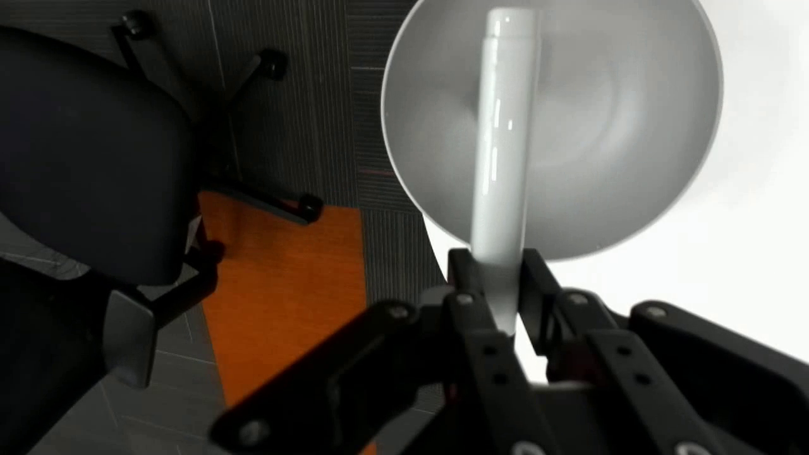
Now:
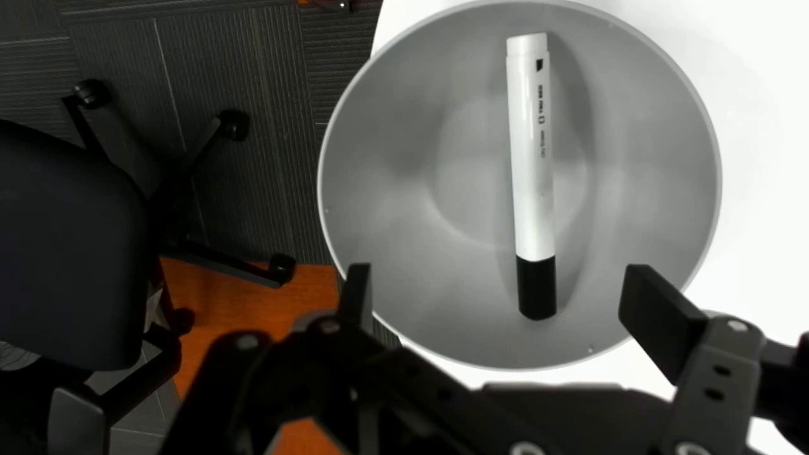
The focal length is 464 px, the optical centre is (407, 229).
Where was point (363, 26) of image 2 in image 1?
out of view
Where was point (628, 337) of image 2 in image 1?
[629, 236]
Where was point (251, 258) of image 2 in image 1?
[281, 196]
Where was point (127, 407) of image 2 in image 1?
[172, 315]
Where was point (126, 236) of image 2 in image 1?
[175, 159]
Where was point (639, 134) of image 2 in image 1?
[659, 67]
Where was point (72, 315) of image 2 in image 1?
[122, 231]
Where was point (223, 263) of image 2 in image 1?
[256, 198]
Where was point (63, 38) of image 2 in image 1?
out of view
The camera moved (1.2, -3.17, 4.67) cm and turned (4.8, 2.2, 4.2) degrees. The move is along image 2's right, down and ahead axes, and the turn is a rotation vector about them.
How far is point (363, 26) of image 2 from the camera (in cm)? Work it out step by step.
In image 1: out of view, so can't triangulate
Estimated depth ≈ 94.3 cm
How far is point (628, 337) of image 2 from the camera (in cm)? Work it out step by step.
In image 1: (629, 236)
Lens distortion: small
With the camera's turn undone = (629, 236) rotated by (-4.8, -2.2, -4.2) degrees = (610, 259)
Shift in y = 259 - 337 = -78 px
Pixels from centre = 259 - 229 = 30 px
Depth = (focal length × move down - pixels from centre × move ahead) / shift = (464 × (-3.17) - 30 × 4.67) / (-78) = (-1470.88 - 140.1) / (-78) = -1610.98 / (-78) = 20.7 cm
